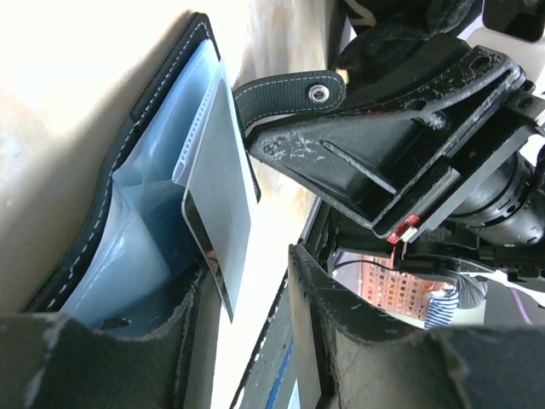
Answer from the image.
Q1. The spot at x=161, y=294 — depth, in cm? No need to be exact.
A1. ~10 centimeters

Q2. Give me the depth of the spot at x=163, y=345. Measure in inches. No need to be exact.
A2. ~2 inches

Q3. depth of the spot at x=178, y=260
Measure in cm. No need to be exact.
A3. ~12 centimeters

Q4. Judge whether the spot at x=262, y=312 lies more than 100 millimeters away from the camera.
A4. yep

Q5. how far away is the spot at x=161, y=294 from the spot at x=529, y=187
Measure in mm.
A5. ~223 millimeters

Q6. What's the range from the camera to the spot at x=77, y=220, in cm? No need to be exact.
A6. ~9 centimeters

